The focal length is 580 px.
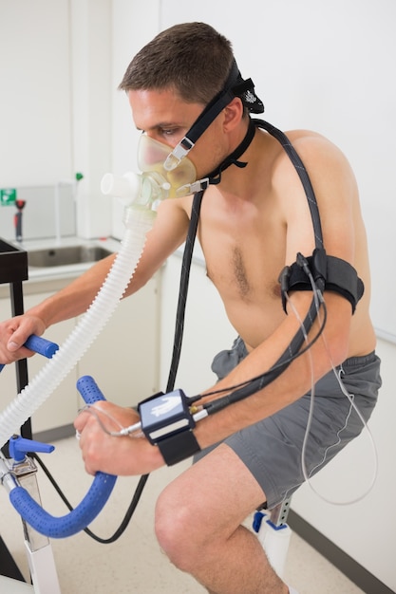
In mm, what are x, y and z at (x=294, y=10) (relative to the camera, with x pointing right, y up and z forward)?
(304, 900, 1827)

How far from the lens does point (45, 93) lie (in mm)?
2799

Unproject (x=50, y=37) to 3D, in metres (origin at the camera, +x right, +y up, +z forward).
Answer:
(-0.70, 1.23, 2.75)

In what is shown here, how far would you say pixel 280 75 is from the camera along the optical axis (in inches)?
76.0

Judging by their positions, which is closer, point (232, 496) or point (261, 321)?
point (232, 496)

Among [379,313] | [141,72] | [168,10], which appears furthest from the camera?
[168,10]

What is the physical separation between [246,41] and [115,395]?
1672mm

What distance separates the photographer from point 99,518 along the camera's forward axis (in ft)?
7.34

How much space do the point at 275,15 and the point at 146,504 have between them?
1867 mm

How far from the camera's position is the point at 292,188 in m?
1.20

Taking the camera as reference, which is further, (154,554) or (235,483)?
(154,554)

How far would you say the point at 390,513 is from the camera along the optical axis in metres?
1.84

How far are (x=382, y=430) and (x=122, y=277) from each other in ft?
3.84

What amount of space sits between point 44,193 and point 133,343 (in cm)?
87

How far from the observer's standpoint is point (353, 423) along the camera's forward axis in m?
1.46

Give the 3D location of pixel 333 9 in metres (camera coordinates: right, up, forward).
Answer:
(0.40, 0.84, 1.70)

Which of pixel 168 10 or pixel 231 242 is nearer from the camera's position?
pixel 231 242

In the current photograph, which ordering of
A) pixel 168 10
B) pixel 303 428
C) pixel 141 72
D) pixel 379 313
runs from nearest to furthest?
1. pixel 141 72
2. pixel 303 428
3. pixel 379 313
4. pixel 168 10

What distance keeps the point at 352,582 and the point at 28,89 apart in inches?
97.8

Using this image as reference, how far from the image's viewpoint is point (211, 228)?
1.53 metres

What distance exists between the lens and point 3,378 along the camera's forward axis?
7.97 ft

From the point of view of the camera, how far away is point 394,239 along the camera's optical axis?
167cm

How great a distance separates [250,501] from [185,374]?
1.43 metres
